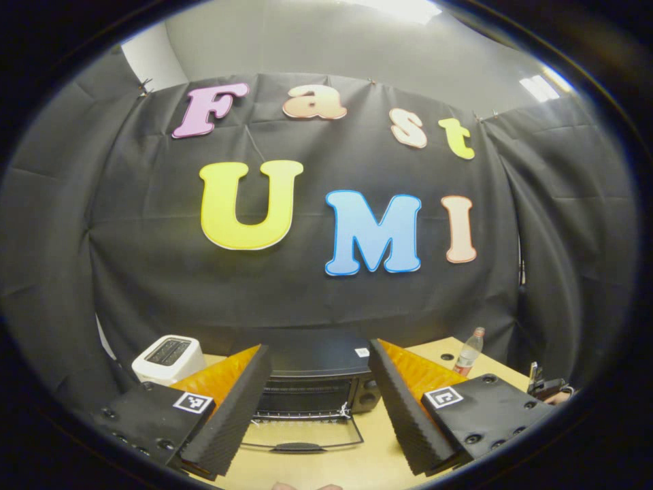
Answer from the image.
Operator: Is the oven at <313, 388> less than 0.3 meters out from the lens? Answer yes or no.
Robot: no
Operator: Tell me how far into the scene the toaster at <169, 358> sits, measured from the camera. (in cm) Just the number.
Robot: 35.5
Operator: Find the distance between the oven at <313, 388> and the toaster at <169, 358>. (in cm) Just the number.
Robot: 38.3
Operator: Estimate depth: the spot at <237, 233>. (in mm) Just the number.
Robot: 652
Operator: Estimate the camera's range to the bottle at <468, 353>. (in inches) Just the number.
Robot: 17.0
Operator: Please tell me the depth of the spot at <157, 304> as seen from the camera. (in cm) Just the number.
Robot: 58.9
